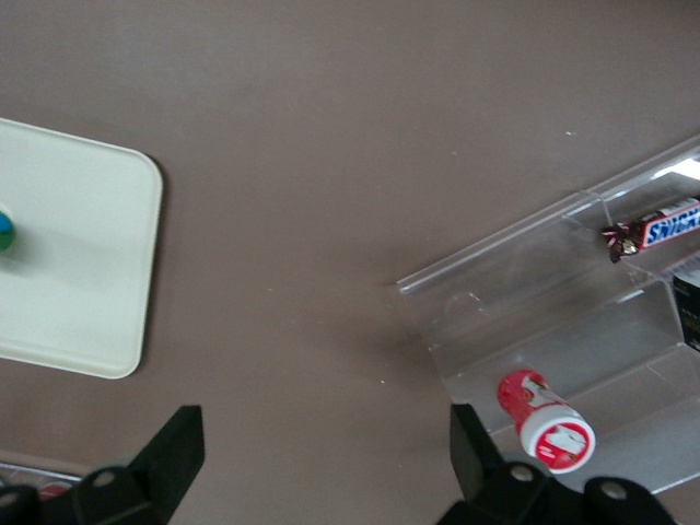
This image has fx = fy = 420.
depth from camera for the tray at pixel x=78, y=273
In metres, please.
0.467 metres.
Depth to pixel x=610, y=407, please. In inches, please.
16.3 inches.
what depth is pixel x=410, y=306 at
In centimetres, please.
48.6 centimetres.
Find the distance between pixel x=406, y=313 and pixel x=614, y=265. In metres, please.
0.242 metres.
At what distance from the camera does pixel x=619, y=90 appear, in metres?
0.433 metres.
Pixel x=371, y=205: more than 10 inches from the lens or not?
Yes.
